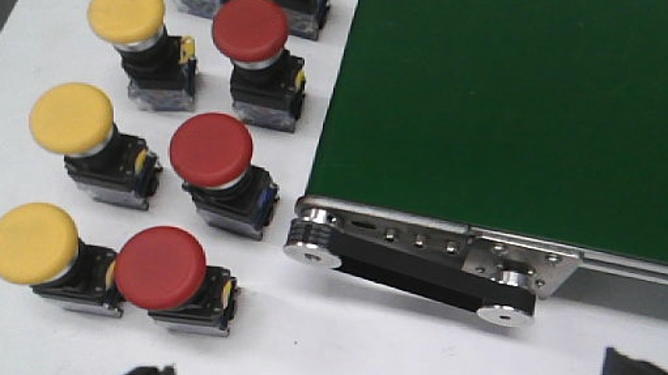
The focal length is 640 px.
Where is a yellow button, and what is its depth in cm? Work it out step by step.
Location: (34, 241)
Edge pixels: (32, 203), (32, 284)
Size in pixels = 284 − 203 = 81 px
Actual size ≈ 3.7 cm
Depth = focal length × actual size / size in pixels = 640 × 3.7 / 81 = 29.2 cm
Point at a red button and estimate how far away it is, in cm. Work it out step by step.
Location: (161, 265)
Edge pixels: (115, 268), (205, 268)
Size in pixels = 205 − 115 = 90 px
Actual size ≈ 3.8 cm
Depth = focal length × actual size / size in pixels = 640 × 3.8 / 90 = 27.0 cm
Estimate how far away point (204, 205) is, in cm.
33.0
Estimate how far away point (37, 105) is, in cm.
30.2
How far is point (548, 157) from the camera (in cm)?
29.8
